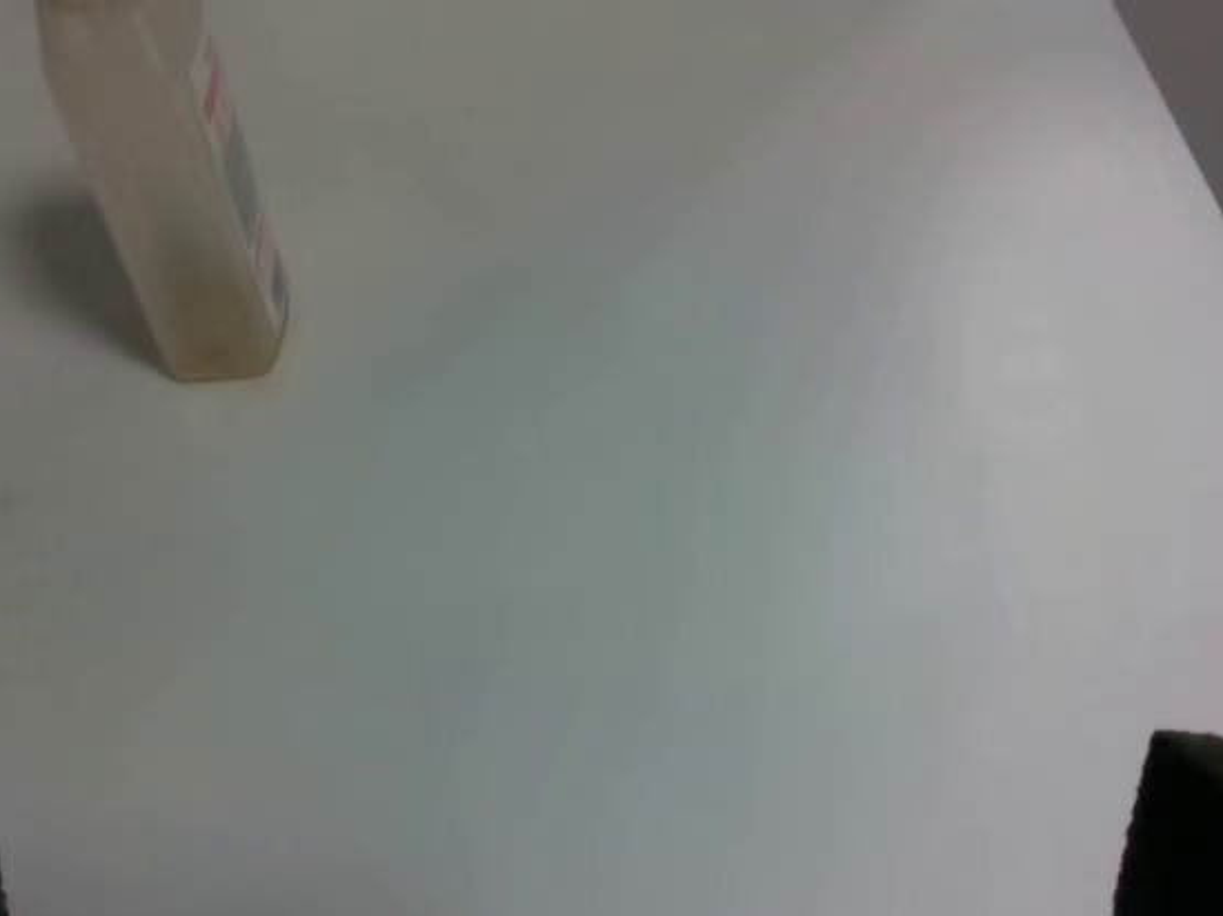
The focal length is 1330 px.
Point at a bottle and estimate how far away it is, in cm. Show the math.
Location: (176, 203)
Opposite edges: (98, 204), (249, 157)
Span in the image = √((249 − 98)² + (204 − 157)²) = 158 px
Real span ≈ 5.7 cm
Depth = focal length × real span / span in the image = 1330 × 5.7 / 158 = 48.0 cm
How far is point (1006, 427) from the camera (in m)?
0.487
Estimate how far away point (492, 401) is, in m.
0.507
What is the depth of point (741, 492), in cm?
47.4
